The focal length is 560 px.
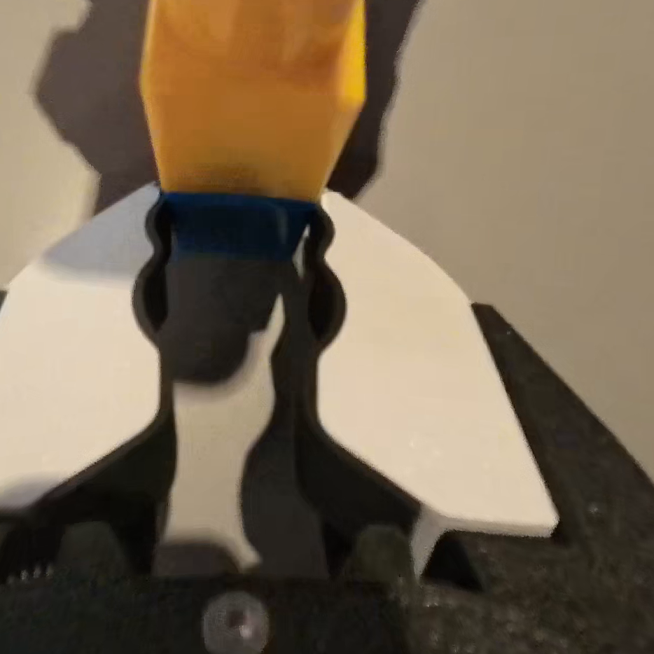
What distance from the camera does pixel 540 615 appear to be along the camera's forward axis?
63mm

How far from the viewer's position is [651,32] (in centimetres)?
20.5

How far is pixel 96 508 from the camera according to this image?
0.068 meters

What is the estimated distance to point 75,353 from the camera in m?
0.078

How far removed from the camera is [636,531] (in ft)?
0.235

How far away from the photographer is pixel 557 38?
0.636 feet

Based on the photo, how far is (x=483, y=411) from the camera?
3.22 inches

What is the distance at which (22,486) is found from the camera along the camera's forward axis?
63 mm
